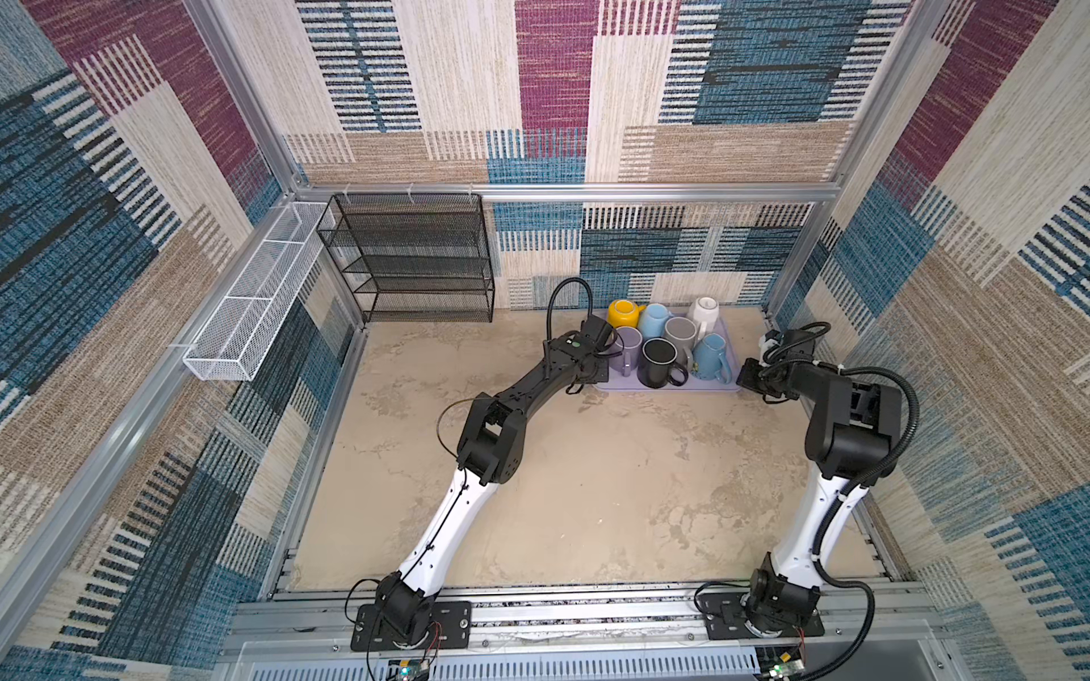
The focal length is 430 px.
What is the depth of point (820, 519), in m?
0.607
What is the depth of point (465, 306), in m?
1.250
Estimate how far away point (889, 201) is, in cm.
83.1
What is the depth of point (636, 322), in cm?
111.4
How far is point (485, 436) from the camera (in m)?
0.693
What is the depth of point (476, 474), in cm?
67.6
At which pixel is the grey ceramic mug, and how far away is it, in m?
(683, 331), 1.030 m
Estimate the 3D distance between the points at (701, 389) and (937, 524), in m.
0.484
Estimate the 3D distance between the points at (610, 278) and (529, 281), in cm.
22.4
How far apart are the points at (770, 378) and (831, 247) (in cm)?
37.4
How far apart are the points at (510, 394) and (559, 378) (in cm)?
10.4
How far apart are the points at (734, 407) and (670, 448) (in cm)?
20.6
